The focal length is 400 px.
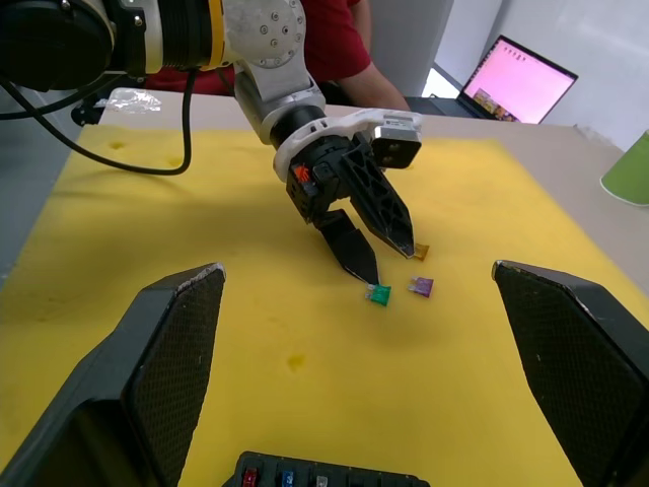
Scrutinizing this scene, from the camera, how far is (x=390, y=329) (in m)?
0.276

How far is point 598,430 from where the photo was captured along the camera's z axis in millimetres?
67

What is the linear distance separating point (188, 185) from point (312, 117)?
13.5cm

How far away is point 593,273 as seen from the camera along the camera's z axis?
14.21 inches

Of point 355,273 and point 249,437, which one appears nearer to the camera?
point 249,437

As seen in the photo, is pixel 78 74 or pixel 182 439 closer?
pixel 182 439

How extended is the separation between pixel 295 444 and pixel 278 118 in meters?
0.217

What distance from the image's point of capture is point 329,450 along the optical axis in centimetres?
21.0

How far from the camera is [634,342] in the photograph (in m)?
0.064

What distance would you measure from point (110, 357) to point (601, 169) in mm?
700

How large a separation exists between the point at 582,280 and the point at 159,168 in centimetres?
35.8

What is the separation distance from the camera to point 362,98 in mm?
903

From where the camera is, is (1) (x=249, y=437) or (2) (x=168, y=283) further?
(1) (x=249, y=437)

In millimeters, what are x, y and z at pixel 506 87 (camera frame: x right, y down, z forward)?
(560, -492, 1228)

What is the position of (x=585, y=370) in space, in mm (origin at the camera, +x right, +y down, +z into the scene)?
(45, 21, 69)

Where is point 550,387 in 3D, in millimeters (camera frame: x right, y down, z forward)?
(45, 28, 80)

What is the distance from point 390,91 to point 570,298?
917mm

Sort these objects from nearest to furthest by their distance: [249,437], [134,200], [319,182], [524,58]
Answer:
[249,437] → [319,182] → [134,200] → [524,58]

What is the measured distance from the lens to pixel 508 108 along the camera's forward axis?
3.984 ft

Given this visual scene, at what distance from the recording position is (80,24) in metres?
0.203

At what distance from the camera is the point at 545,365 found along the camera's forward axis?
8.2 centimetres

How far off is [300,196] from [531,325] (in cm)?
20.9

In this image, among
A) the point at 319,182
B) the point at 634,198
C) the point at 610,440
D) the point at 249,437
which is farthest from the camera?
the point at 634,198
